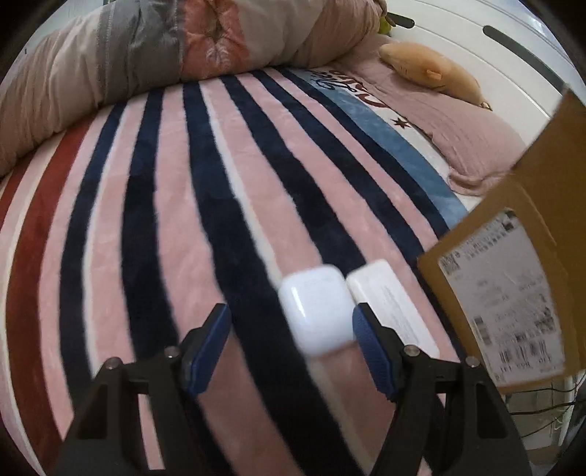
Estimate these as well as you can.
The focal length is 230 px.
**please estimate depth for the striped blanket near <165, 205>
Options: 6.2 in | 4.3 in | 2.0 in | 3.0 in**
6.2 in

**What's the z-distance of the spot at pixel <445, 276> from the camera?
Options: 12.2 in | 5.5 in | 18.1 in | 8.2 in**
5.5 in

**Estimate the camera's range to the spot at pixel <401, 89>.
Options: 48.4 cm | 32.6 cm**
32.6 cm

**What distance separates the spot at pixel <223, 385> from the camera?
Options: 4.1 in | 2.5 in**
4.1 in

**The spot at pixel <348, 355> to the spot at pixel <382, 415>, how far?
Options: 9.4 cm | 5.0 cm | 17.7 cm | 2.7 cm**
5.0 cm

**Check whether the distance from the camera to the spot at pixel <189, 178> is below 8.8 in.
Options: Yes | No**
Yes

